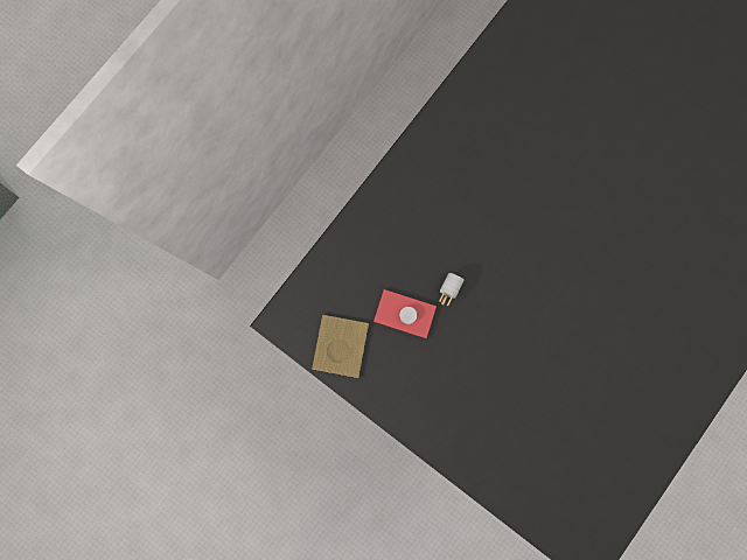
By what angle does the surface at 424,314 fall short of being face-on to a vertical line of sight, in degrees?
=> about 0 deg
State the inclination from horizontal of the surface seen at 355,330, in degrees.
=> about 0 deg
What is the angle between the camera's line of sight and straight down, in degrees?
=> about 7 deg
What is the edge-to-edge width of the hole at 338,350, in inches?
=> about 1.3 in
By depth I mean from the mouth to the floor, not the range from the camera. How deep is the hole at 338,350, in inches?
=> about 0.2 in
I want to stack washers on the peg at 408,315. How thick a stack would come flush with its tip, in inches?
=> about 0.4 in
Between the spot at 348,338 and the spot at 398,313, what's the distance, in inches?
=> about 3.2 in
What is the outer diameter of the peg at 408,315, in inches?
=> about 1.0 in
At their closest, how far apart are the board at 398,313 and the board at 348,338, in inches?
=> about 0.3 in
